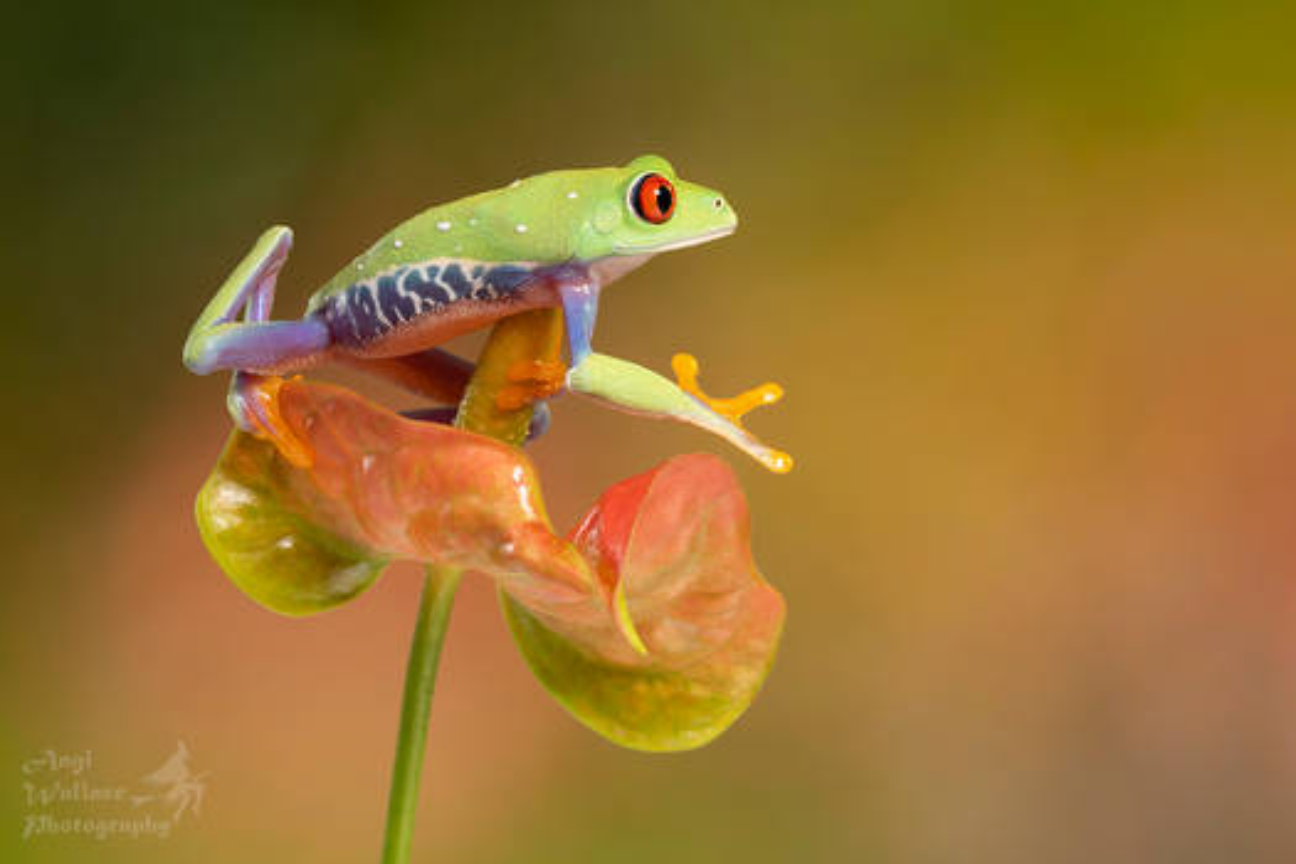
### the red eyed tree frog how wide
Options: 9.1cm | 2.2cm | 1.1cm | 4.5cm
2.2cm

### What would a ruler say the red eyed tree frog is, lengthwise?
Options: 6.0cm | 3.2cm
6.0cm

